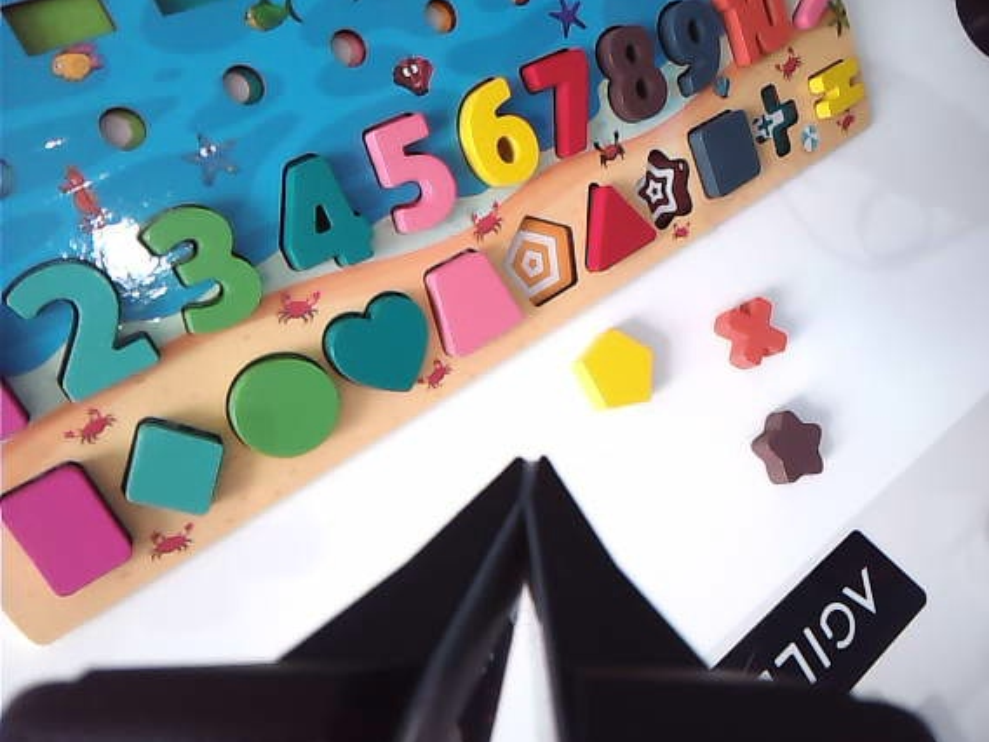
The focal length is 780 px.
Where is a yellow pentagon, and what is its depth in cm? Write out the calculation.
Location: (613, 370)
Edge pixels: (613, 330), (613, 406)
Size in pixels = 406 - 330 = 76 px
True size ~ 3.3 cm
Distance = focal length * true size / size in pixels = 780 * 3.3 / 76 = 33.9 cm
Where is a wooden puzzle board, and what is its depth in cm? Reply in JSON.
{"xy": [183, 391], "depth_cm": 25.2}
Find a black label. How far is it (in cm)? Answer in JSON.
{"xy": [841, 617], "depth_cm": 42.6}
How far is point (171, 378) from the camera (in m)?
0.249
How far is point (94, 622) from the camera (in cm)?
24.6
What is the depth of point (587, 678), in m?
0.064
